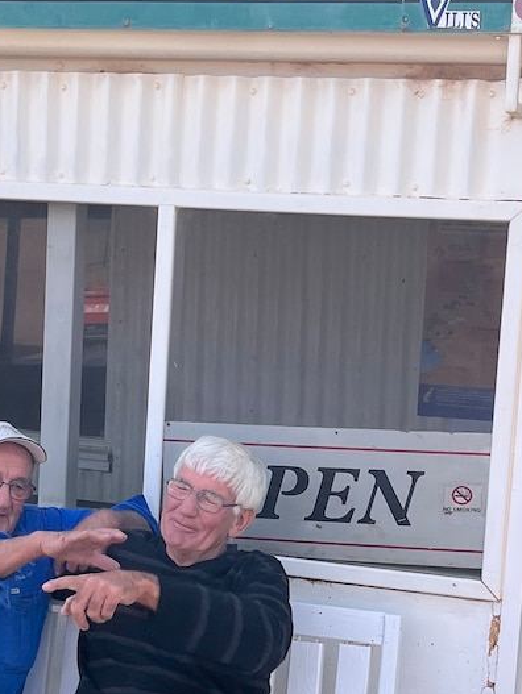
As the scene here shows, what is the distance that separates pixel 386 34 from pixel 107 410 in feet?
10.2

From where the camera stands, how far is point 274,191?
317cm

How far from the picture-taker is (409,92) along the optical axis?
10.1 feet

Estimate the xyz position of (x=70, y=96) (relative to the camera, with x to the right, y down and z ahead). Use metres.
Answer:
(-0.54, -0.71, 3.26)

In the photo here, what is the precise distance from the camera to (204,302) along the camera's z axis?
534 centimetres

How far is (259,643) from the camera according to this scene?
286cm

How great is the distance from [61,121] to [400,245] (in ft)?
7.56

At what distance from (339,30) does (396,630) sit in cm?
156

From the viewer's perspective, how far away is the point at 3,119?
3.31m

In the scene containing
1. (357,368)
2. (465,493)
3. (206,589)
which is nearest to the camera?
(206,589)

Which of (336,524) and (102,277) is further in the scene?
(102,277)

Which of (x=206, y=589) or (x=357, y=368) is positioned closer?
(x=206, y=589)

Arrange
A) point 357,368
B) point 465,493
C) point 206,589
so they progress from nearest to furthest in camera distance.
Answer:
point 206,589, point 465,493, point 357,368

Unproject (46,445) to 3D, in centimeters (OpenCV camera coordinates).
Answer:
(-64, 29, 350)

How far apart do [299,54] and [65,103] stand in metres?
0.70

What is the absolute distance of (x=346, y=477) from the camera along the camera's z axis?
140 inches

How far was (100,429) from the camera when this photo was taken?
5701 millimetres

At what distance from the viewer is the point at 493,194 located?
3.06 meters

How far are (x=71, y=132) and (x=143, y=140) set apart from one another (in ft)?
0.70

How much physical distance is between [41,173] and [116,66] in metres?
0.38

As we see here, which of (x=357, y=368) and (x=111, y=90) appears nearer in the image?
(x=111, y=90)

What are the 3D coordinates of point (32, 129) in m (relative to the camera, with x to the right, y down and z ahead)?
(-0.66, -0.63, 3.29)

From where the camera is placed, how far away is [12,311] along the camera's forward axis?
595cm
